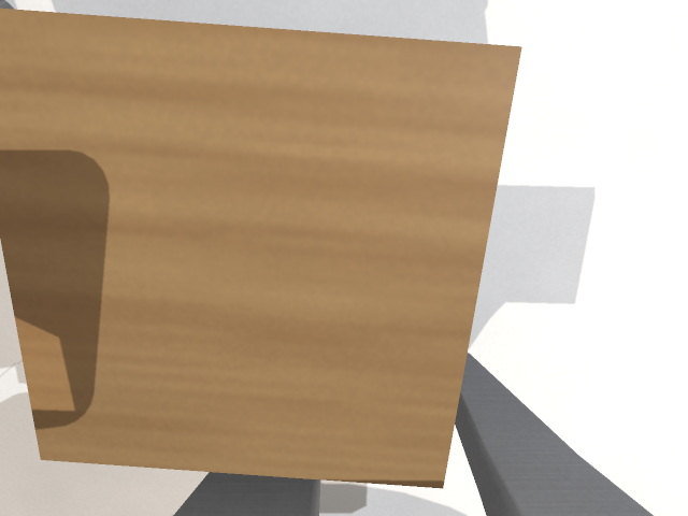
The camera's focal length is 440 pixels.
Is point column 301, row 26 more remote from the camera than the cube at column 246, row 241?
yes
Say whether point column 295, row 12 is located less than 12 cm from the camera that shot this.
yes
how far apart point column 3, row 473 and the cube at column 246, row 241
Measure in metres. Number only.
0.124
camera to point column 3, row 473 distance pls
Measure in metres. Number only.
0.117
